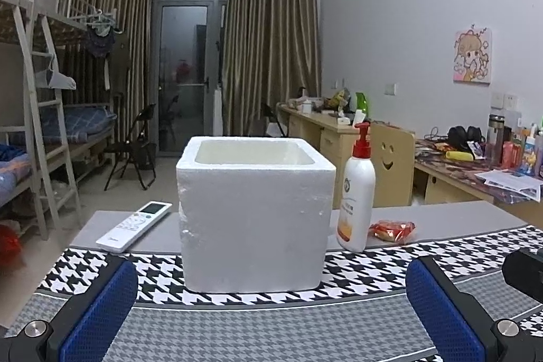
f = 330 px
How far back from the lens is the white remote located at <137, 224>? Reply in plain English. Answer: Estimated at 49.5 cm.
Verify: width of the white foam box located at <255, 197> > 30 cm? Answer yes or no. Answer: no
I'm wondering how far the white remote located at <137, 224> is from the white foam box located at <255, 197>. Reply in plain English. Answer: Roughly 25.9 cm in a straight line.
